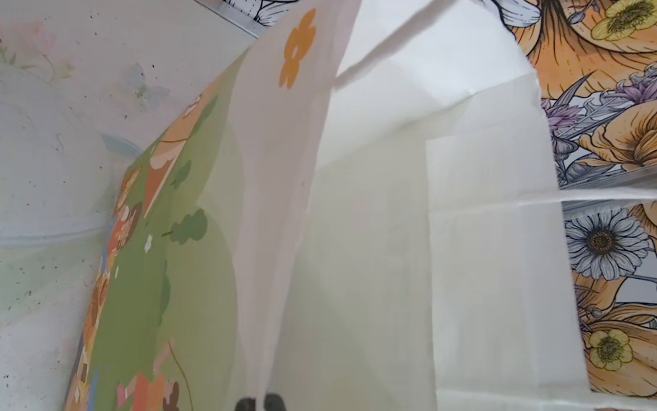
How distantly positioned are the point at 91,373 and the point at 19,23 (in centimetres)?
27.8

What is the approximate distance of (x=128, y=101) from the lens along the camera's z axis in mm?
336

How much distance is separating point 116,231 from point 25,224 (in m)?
0.081

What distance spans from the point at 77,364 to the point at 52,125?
0.177m

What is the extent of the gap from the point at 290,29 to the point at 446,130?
111mm

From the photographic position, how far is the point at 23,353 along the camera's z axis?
24.3 centimetres

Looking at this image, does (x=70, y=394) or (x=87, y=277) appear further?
(x=87, y=277)

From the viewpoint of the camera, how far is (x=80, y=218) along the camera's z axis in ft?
0.938

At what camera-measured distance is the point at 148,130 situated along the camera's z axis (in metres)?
0.342

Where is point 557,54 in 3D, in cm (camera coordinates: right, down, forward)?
(26.9, -17.1, 52.9)

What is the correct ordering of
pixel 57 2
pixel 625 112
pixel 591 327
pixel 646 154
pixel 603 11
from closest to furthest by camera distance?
pixel 57 2, pixel 603 11, pixel 625 112, pixel 646 154, pixel 591 327

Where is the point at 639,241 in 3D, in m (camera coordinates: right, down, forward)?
(0.496, 0.054, 0.746)

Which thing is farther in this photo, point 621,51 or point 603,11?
point 621,51

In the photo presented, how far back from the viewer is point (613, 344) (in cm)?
73.2

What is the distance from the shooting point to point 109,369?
0.178 metres

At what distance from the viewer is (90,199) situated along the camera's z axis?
294mm

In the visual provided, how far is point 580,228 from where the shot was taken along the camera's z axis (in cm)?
81.3

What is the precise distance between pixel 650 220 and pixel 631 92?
25.8cm

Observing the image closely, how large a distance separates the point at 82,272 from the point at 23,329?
52 millimetres

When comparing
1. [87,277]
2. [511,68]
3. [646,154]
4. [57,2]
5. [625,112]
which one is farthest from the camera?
[646,154]

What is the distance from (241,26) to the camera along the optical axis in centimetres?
46.3

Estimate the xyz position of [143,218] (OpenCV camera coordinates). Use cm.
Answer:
(-9.8, 0.6, 19.4)

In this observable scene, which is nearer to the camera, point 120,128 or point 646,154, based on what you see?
point 120,128
